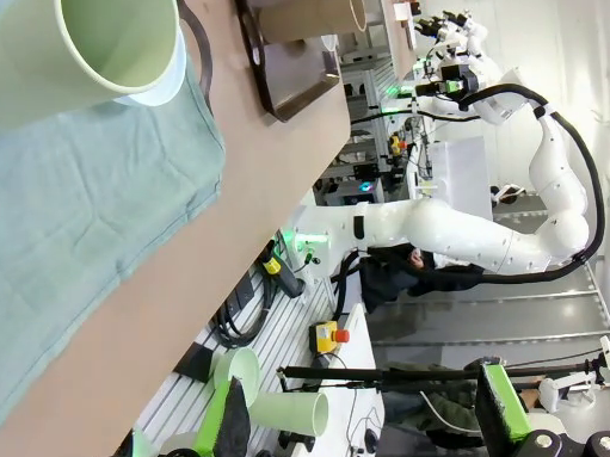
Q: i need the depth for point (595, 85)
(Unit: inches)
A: 158.1
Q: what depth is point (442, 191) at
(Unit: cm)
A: 267.1
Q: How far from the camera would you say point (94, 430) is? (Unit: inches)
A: 12.7
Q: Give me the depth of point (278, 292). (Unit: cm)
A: 103.6
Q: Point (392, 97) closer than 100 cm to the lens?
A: no
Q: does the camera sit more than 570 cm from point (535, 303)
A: no
